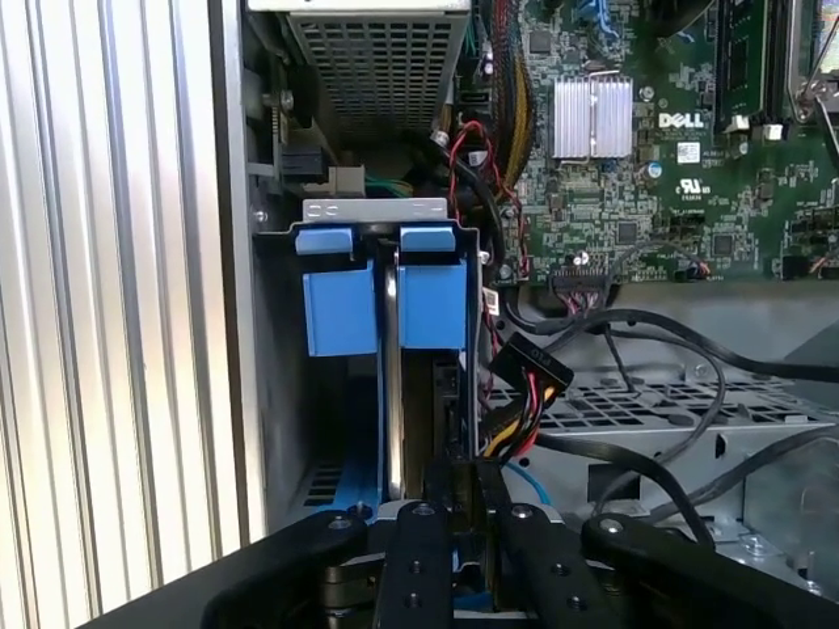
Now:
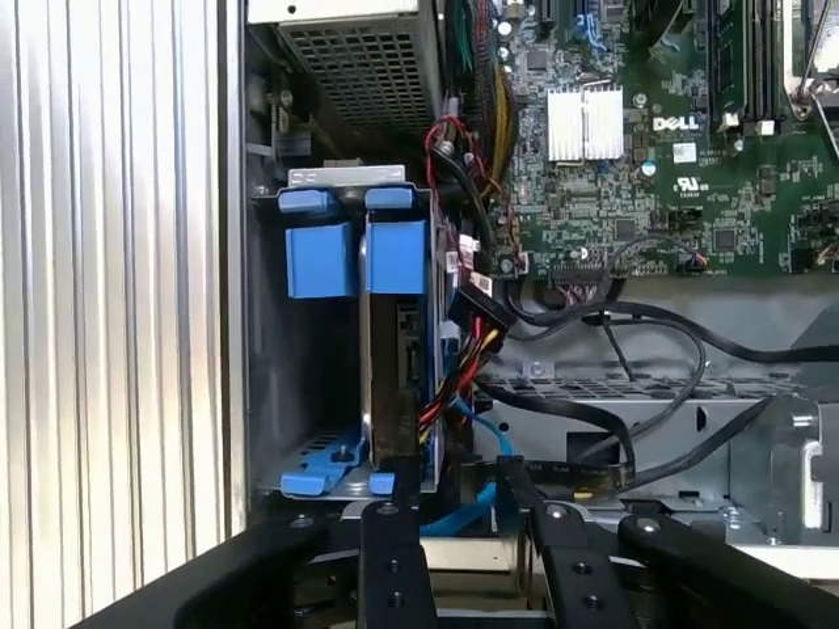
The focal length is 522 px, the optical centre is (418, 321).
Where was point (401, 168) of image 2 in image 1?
[443, 202]
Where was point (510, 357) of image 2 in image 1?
hidden
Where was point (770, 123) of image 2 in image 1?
[778, 128]
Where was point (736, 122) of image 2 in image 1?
[746, 125]
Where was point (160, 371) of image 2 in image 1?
[110, 389]
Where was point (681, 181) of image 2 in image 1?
[683, 183]
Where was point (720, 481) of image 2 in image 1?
[733, 504]
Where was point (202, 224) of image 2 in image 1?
[152, 218]
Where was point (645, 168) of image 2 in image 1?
[651, 169]
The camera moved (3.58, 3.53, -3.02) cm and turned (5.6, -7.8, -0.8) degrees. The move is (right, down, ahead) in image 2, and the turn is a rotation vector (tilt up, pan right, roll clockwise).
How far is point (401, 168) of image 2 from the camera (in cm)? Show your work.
In image 1: (443, 202)
Lens distortion: small
With the camera's turn undone = (443, 202) rotated by (-5.6, 7.8, 0.8) degrees = (515, 254)
Shift in x = 515 - 401 = 114 px
Pixels from centre = 515 - 418 = 97 px
Depth = (focal length · move right - pixels from centre · move ahead) / shift = (522 · 3.58 - 97 · (-3.02)) / 114 = (1868.76 - (-292.94)) / 114 = 2161.7 / 114 = 19.0 cm
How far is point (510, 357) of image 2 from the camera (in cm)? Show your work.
In image 1: hidden, so can't triangulate
Estimated depth ≈ 33.5 cm
